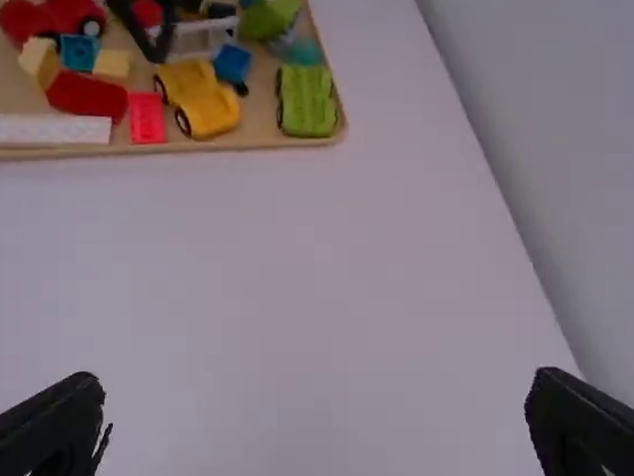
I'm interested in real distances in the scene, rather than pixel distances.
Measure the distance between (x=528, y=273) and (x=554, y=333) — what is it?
0.065m

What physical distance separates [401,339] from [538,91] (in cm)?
30.8

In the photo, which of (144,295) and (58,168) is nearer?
(144,295)

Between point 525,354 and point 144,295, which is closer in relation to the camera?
point 144,295

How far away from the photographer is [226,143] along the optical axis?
0.450 m

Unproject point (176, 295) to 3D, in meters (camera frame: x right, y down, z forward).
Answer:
(-0.117, 0.047, 0.372)

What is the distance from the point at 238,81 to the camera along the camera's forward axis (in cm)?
48.2

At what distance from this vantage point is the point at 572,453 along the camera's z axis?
82 mm

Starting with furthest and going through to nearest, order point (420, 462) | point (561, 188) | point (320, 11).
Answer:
point (320, 11), point (561, 188), point (420, 462)

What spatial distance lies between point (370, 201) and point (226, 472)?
0.906ft

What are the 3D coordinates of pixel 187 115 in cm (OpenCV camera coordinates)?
(-12.4, -11.7, 42.6)

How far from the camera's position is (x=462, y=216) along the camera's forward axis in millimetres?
479

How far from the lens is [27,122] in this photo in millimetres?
404

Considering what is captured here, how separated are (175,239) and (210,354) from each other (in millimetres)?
108

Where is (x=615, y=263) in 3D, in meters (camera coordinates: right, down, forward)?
(0.272, 0.023, 0.406)

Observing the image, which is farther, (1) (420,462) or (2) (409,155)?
(2) (409,155)

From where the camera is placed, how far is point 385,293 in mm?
414

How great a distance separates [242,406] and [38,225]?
230 mm

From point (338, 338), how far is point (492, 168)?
0.314 m

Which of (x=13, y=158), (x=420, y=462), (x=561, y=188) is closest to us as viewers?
(x=420, y=462)

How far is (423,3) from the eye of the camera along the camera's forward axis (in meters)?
0.679

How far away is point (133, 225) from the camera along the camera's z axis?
39.4 centimetres

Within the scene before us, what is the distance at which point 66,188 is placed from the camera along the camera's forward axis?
0.397 metres
